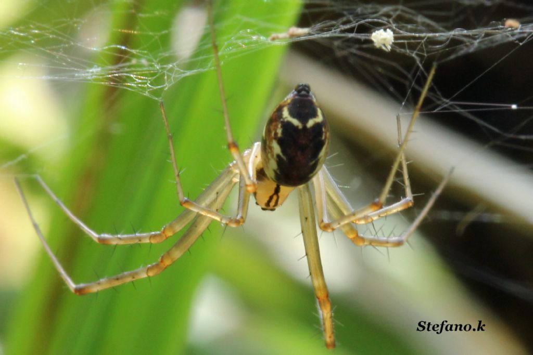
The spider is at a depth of 3.1 cm.
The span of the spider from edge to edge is 1.6 cm.
